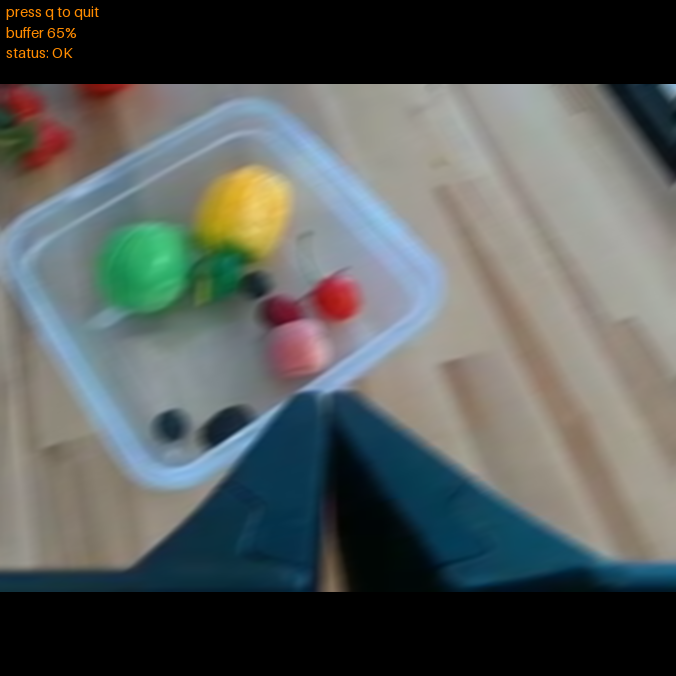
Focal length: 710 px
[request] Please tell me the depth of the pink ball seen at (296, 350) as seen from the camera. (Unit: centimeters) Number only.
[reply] 37.4
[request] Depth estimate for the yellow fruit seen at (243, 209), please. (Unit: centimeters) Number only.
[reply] 38.5
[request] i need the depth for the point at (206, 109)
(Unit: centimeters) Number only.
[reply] 46.8
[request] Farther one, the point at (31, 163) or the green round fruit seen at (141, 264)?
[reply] point at (31, 163)
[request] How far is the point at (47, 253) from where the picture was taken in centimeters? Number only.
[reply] 41.2
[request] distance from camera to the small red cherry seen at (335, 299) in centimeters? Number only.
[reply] 39.3
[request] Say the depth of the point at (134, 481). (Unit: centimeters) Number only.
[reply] 35.7
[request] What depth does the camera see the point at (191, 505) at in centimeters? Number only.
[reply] 35.4
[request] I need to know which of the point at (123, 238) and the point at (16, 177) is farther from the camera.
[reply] point at (16, 177)
